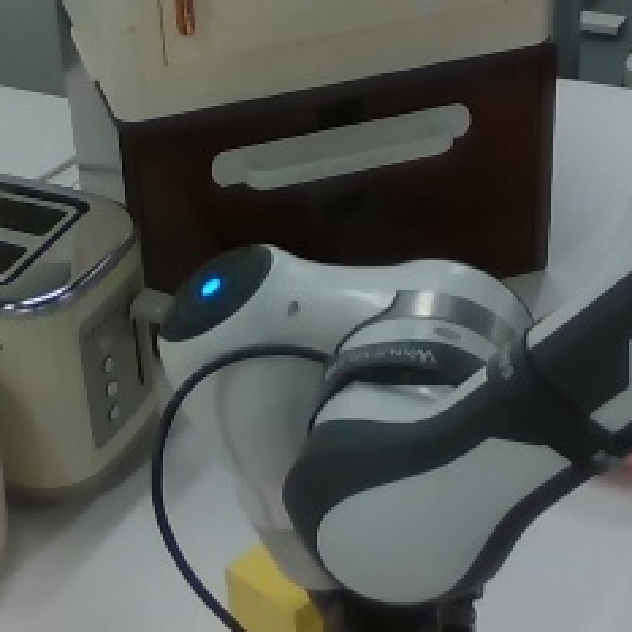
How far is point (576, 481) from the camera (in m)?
0.681
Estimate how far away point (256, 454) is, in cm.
81.5
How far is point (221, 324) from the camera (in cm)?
78.4
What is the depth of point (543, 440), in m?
0.669
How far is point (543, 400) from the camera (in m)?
0.661
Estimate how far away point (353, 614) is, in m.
0.881
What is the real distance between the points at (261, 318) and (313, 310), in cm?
2.5
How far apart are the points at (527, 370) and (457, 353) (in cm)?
9.1
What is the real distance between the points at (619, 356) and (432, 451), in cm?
9.0
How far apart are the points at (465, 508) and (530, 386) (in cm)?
6.5
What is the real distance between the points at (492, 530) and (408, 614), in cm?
19.9
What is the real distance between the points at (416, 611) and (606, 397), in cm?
27.0
